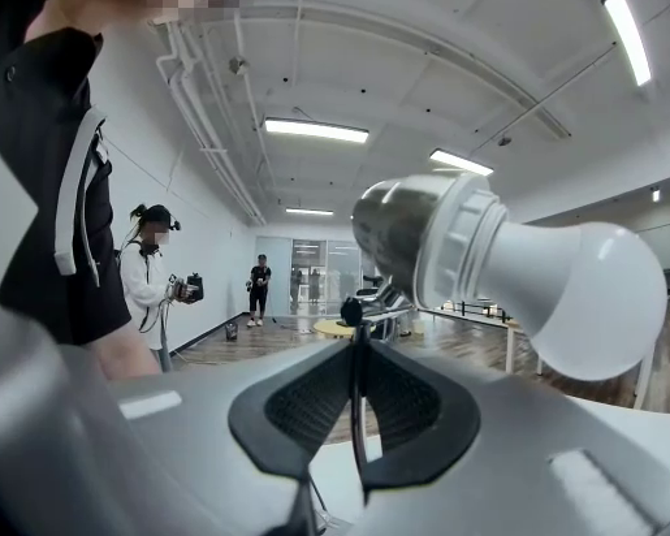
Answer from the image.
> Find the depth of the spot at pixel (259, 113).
2.46 m
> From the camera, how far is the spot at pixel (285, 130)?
1.93 m
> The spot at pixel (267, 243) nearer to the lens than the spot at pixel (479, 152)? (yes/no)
no
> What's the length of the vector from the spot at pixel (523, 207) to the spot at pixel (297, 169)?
4.98 m
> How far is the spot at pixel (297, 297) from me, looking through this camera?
6.06 m
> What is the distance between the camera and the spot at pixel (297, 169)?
4.30 m
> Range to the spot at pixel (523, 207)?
2.62 m
